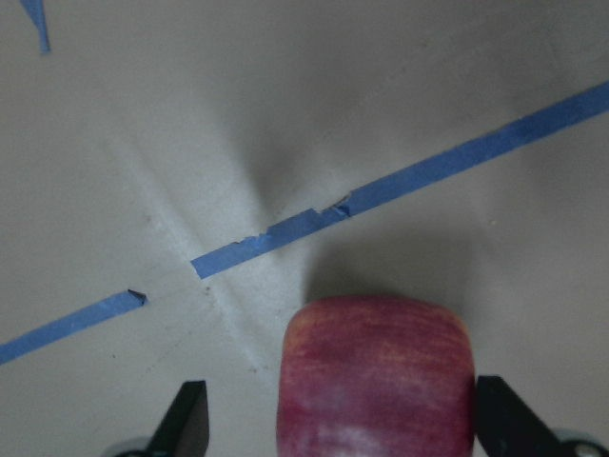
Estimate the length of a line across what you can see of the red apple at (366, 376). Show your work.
Physical span ≈ 6.8 cm
Endpoints: (281, 376), (473, 376)
Apparent span = 473 - 281 = 192 px
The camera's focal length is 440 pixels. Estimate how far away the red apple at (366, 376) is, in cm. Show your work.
Distance from the camera = focal length * physical span / apparent span = 440 * 6.8 / 192 = 15.6 cm
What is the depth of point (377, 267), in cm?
18.2
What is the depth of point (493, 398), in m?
0.132
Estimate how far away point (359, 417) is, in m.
0.141
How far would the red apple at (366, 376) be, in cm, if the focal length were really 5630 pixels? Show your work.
Distance from the camera = focal length * physical span / apparent span = 5630 * 6.8 / 192 = 199.4 cm
